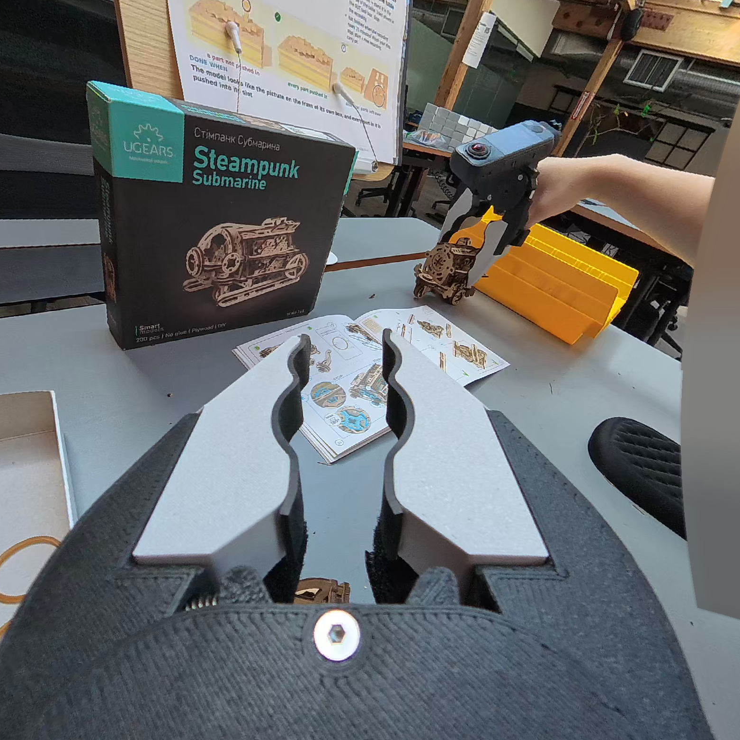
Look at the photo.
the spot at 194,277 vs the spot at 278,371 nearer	the spot at 278,371
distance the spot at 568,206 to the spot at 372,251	0.295 m
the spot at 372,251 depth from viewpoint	0.654 m
